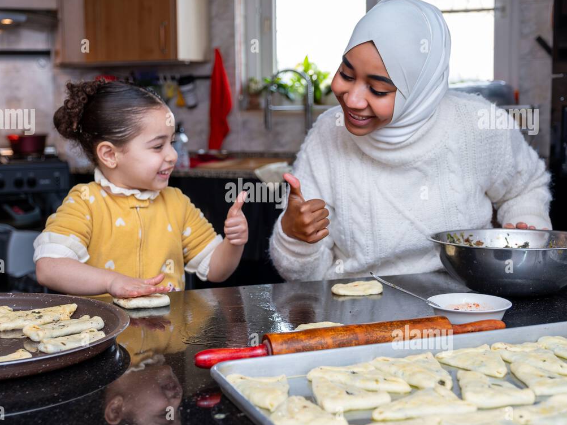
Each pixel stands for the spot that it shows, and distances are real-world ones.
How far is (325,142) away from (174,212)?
0.46 m

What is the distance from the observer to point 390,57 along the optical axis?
1.73 m

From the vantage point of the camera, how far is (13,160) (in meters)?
4.01

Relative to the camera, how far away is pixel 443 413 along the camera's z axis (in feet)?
2.94

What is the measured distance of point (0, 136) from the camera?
446cm

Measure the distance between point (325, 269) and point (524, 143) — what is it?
2.16ft

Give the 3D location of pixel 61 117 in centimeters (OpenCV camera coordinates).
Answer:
(-57, -25, 190)

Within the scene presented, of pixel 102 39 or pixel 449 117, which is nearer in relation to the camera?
pixel 449 117

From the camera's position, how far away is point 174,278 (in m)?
1.89

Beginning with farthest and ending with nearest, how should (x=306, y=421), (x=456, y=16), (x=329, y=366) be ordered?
(x=456, y=16), (x=329, y=366), (x=306, y=421)

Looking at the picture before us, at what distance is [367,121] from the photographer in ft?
5.82

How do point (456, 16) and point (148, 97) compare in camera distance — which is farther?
point (456, 16)

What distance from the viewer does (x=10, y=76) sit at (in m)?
4.44

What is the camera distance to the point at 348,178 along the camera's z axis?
2.00m

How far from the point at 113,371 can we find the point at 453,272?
770 mm

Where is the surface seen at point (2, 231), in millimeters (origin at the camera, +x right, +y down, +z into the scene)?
(-1378, 93, 3582)

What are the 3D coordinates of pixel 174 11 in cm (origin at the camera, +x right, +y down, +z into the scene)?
(-59, -108, 398)

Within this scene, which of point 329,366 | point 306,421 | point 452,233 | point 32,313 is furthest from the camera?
point 452,233

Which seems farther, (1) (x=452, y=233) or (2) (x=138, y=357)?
(1) (x=452, y=233)

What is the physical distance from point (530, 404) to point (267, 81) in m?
3.48

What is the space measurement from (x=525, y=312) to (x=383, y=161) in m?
0.67

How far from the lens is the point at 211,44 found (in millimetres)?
4345

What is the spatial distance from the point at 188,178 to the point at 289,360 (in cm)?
270
